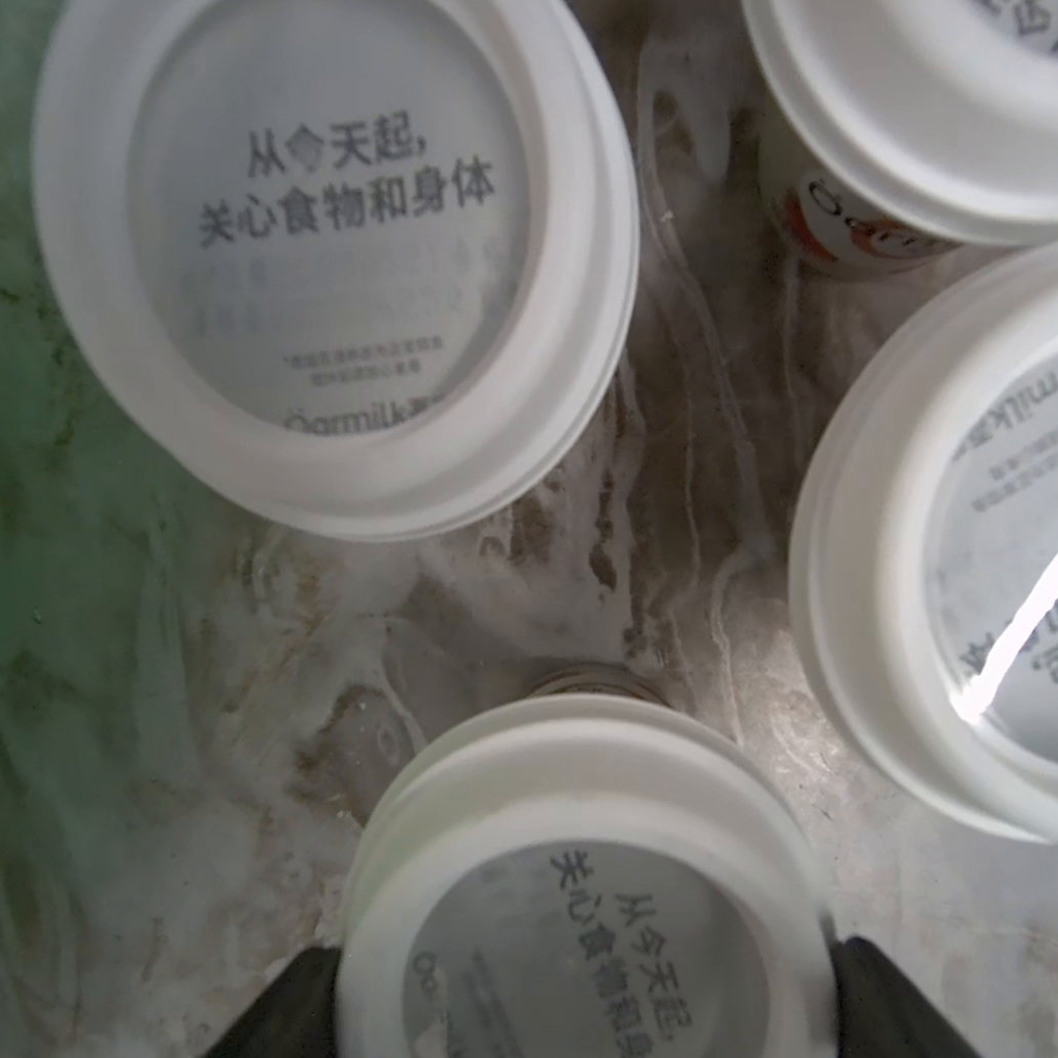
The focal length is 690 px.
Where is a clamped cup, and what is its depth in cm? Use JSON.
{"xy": [581, 967], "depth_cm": 9.5}
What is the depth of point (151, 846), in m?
0.174
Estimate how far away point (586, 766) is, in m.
0.084
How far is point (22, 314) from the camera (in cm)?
15.8
